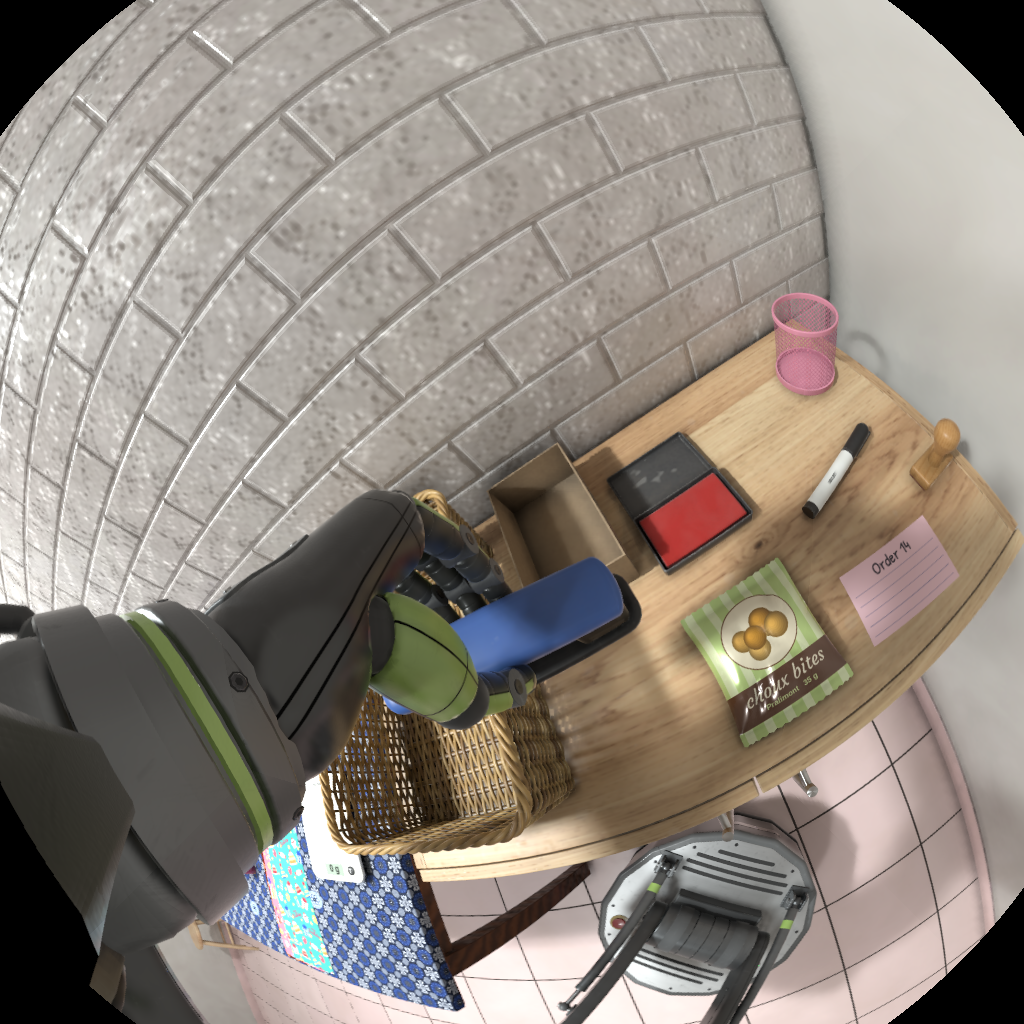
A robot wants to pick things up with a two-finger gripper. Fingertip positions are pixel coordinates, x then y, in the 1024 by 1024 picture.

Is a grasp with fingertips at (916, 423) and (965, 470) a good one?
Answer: Yes

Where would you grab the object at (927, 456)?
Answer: [[925, 427], [958, 462]]

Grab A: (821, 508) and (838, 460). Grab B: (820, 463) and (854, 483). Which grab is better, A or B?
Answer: B

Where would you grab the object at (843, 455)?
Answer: [[825, 461], [852, 480]]

